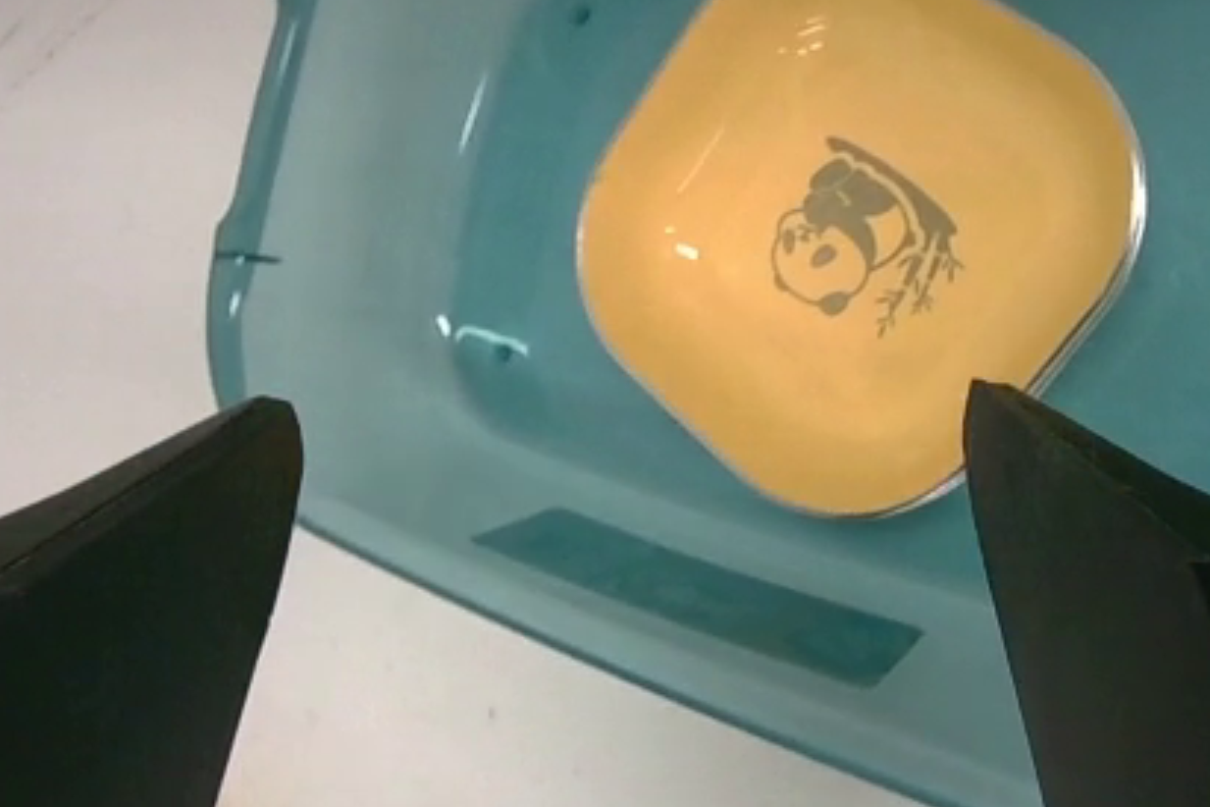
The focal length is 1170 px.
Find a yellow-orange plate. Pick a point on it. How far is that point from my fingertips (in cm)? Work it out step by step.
Where the fingertips would meet: pixel (630, 418), depth ≈ 14.9 cm
Yellow-orange plate: pixel (864, 201), depth ≈ 32.2 cm
Ahead = object depth - fingertip depth = 32.2 - 14.9 = 17.3 cm
Right of the fingertips ≈ 5.8 cm
Down from the fingertips ≈ -3.7 cm
Straight-line distance = √(ahead² + right² + down²) = √(17.3² + 5.8² + (-3.7)²) = 18.6 cm
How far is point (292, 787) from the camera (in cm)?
44.8
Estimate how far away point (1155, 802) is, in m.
0.09
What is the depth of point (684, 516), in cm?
38.1
